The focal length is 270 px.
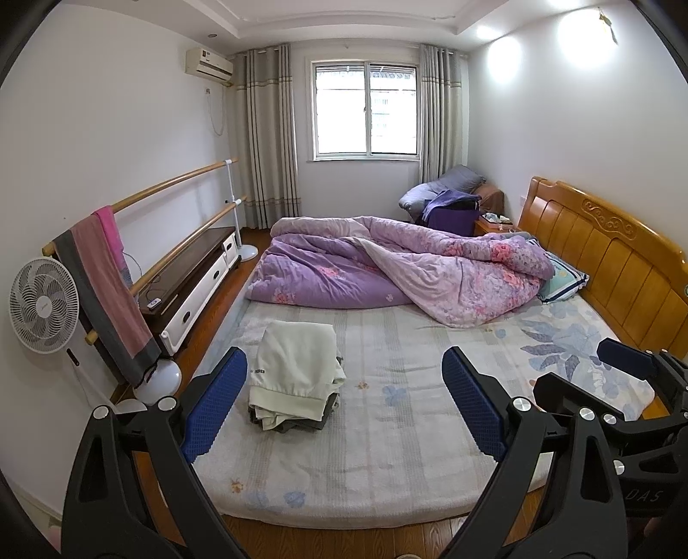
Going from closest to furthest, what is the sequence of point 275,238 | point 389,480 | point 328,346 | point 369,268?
1. point 389,480
2. point 328,346
3. point 369,268
4. point 275,238

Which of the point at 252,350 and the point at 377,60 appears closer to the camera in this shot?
the point at 252,350

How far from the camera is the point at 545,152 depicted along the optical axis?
5.174 ft

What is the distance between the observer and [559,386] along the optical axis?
3.44 inches

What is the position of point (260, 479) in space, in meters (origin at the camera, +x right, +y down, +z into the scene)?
(-0.236, 0.564, 0.542)

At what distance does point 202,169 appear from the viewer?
1.986 metres

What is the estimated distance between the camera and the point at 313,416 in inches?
26.12

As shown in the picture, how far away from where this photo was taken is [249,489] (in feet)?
1.671

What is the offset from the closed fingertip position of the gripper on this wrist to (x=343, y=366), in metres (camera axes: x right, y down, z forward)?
(-0.009, 0.300, 0.818)

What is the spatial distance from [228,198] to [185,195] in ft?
2.807

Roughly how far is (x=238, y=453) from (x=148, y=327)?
1.188 metres

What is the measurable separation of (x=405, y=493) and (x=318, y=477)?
0.797 feet

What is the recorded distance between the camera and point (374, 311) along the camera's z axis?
1.232m

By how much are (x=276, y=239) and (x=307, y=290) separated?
0.588 meters

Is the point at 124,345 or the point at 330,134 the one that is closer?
the point at 124,345

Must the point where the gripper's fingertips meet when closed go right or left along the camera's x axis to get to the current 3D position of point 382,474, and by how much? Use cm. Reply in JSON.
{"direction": "right", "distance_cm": 10.0}

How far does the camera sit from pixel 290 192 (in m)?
3.391

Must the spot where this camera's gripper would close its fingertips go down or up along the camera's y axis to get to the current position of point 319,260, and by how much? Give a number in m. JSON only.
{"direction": "up", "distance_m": 0.126}

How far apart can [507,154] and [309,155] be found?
8.156 feet

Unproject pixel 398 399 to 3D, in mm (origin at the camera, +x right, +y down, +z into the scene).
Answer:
(176, 412, 803)

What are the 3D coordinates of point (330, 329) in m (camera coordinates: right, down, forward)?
(-0.052, 0.174, 0.854)

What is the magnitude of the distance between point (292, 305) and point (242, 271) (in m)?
1.673

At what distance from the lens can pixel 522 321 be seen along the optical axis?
43.31 inches

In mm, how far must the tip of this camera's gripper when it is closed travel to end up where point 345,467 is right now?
685

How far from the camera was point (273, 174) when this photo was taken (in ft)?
10.756

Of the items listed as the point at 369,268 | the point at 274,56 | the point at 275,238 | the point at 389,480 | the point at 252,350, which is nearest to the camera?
the point at 389,480
